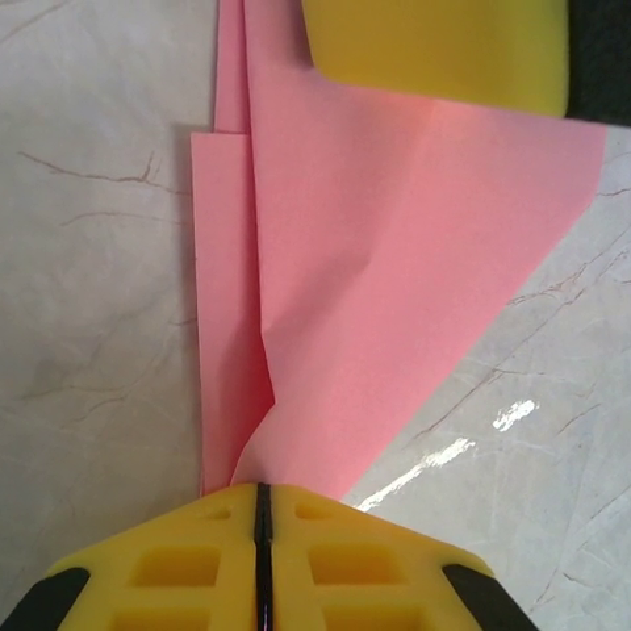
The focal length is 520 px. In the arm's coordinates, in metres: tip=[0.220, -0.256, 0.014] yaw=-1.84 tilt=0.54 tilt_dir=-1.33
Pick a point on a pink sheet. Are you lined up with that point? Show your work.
Pink sheet: at (406, 210)
Going straight down, the gripper lands at: (257, 506)
Offset right in the image ≈ 0.034 m
Offset up in the image ≈ 0.053 m
Image right, in the arm's axes = (cos(yaw), sin(yaw)) = (cos(-1.84), sin(-1.84)) = (-0.266, -0.964)
Image up, in the arm's axes = (-sin(yaw), cos(yaw)) = (0.964, -0.266)
Move = offset right × image right + offset up × image up = 0.034 × (-0.266, -0.964) + 0.053 × (0.964, -0.266) = (0.042, -0.047) m
New position = tip + move = (0.220, -0.256) + (0.042, -0.047) = (0.262, -0.303) m
Length of the move = √(0.042² + (-0.047)²) = 0.063 m
Lined up (within 0.02 m)? 0.063 ≥ 0.02, so no
